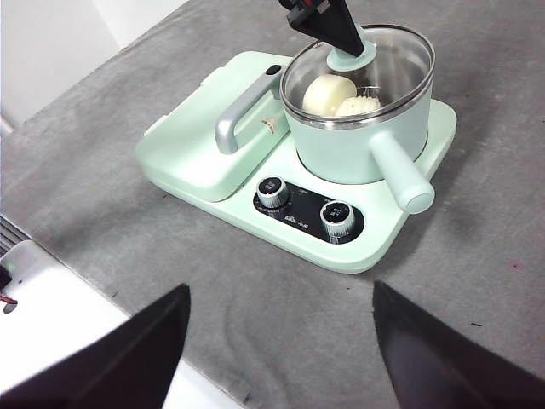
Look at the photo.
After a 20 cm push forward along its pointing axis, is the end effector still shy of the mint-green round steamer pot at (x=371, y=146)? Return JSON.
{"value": true}
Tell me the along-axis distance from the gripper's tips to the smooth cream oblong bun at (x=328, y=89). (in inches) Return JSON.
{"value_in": 13.1}
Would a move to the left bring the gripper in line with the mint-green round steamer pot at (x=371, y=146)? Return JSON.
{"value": false}
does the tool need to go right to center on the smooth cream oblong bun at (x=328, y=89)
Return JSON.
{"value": true}
